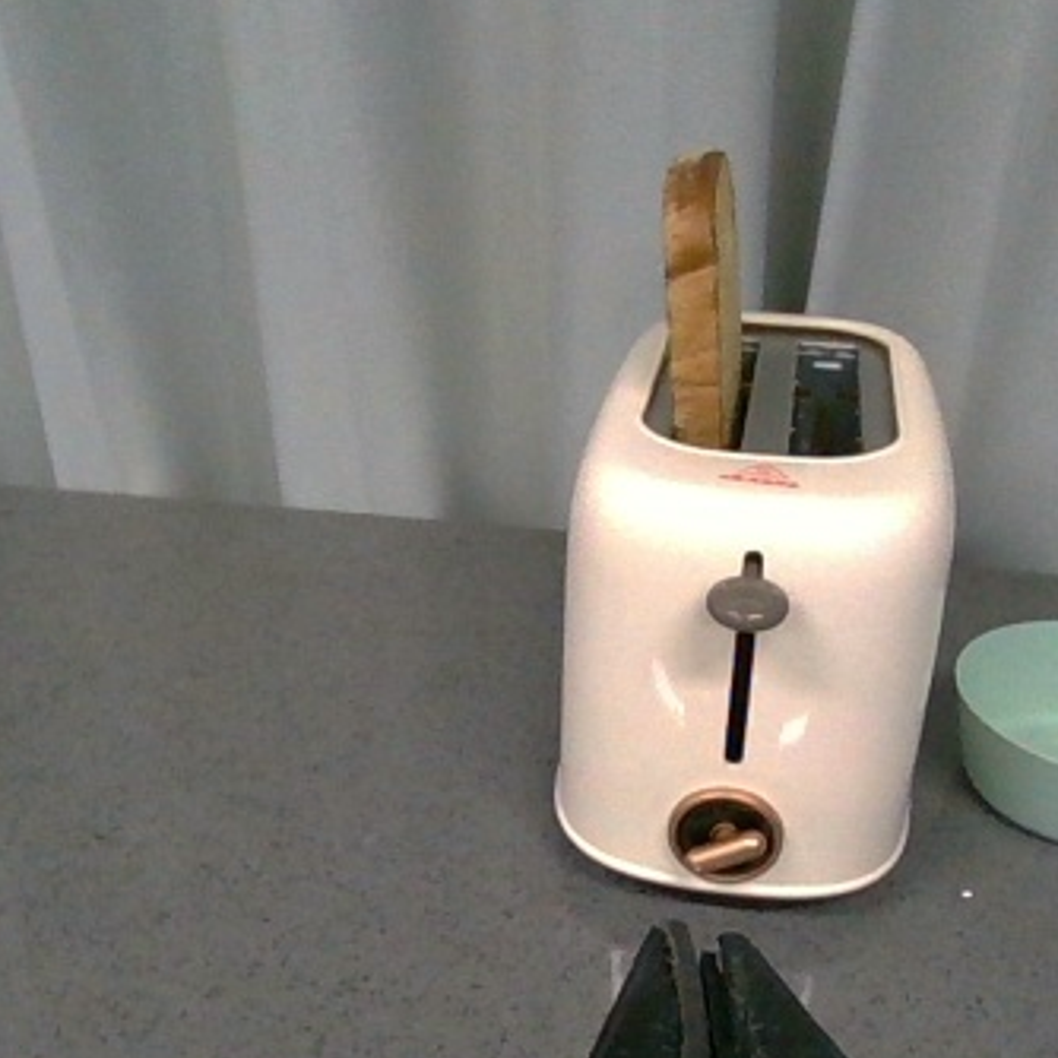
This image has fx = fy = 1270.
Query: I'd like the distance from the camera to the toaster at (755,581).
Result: 37.2 cm
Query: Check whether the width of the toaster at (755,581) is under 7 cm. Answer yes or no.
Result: no
